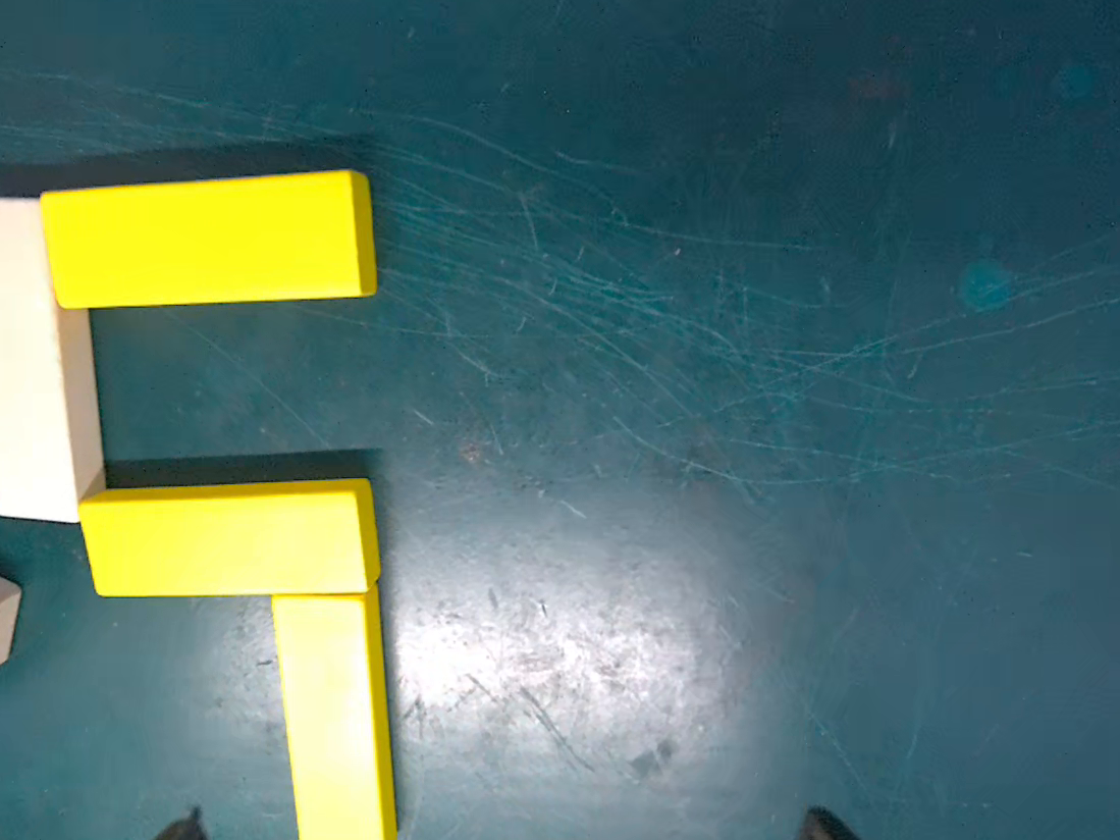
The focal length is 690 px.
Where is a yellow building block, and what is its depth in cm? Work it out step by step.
Pixel: (261, 538)
Endpoints: (87, 547), (376, 535)
Apparent size = sqrt((376 - 87)^2 + (547 - 535)^2) = 289 px
Physical size: about 9.0 cm
Distance = focal length * physical size / apparent size = 690 * 9.0 / 289 = 21.5 cm
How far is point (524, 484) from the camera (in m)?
0.202
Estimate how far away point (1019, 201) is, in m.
0.170
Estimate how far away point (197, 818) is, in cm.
24.4
